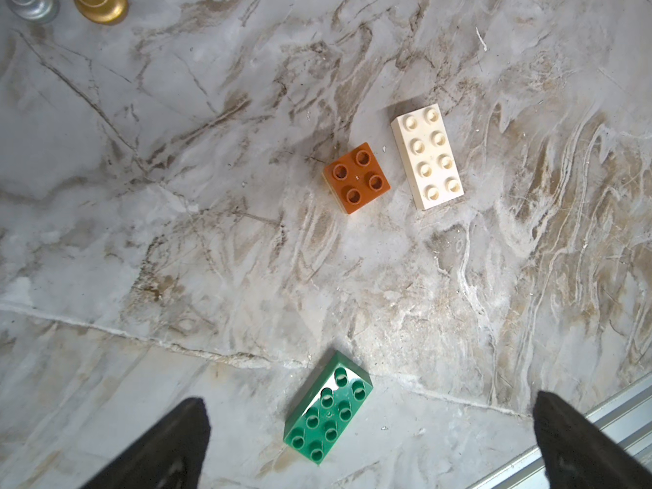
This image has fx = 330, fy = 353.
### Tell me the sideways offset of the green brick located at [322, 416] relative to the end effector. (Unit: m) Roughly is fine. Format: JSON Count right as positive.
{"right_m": -0.03}

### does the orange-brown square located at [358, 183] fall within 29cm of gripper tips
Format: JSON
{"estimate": true}

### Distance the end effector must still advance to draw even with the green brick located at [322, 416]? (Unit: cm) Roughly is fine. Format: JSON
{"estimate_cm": 9}

